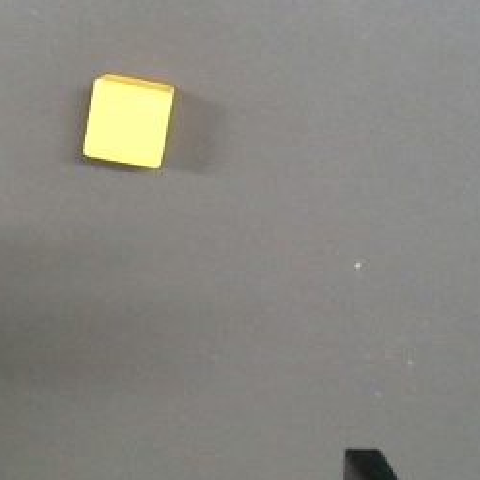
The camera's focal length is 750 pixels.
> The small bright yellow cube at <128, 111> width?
~5 centimetres.
